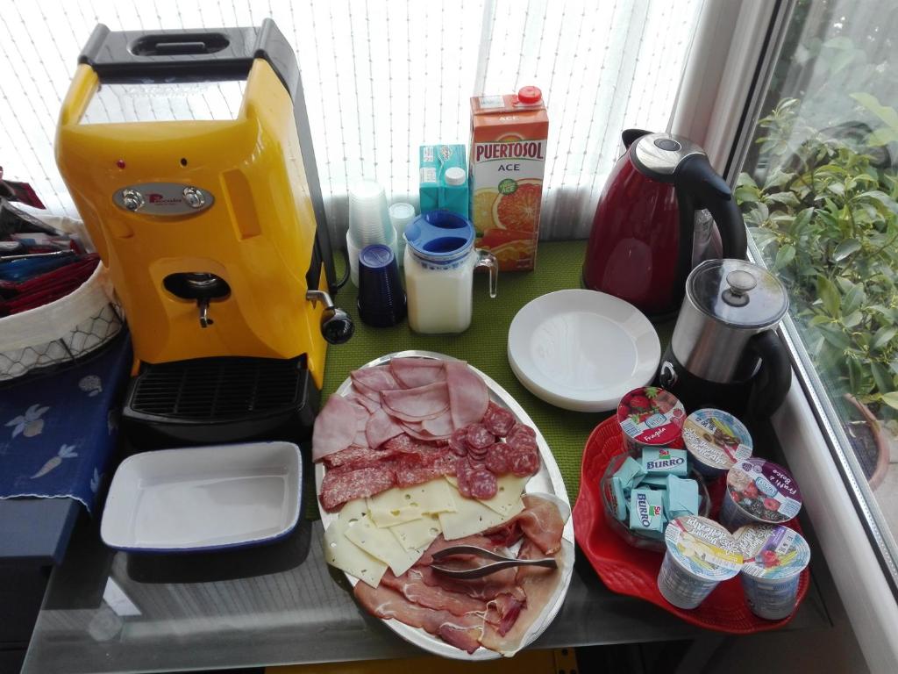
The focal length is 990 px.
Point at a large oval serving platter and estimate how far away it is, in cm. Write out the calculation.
Pixel: (533, 485)
Endpoints: (455, 359), (507, 656)
Size in the image = sqrt((507 - 455)**2 + (656 - 359)**2) = 302 px
Real size ~ 33.4 cm
Distance = focal length * real size / size in the image = 990 * 33.4 / 302 = 109.5 cm
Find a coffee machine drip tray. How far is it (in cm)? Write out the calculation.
Pixel: (219, 402)
Endpoints: (122, 411), (318, 395)
Size in the image = sqrt((318 - 122)**2 + (411 - 395)**2) = 197 px
Real size ~ 22.8 cm
Distance = focal length * real size / size in the image = 990 * 22.8 / 197 = 114.6 cm
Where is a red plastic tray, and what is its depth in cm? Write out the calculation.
Pixel: (647, 562)
Endpoints: (581, 487), (751, 633)
Size in the image = sqrt((751 - 581)**2 + (633 - 487)**2) = 224 px
Real size ~ 24.6 cm
Distance = focal length * real size / size in the image = 990 * 24.6 / 224 = 108.7 cm
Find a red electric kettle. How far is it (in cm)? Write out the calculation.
Pixel: (660, 222)
Endpoints: (631, 303), (688, 141)
Size in the image = sqrt((688 - 631)**2 + (303 - 141)**2) = 172 px
Real size ~ 21.3 cm
Distance = focal length * real size / size in the image = 990 * 21.3 / 172 = 122.6 cm
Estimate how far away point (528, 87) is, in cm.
125.0
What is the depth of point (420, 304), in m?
1.283
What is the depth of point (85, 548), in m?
1.113
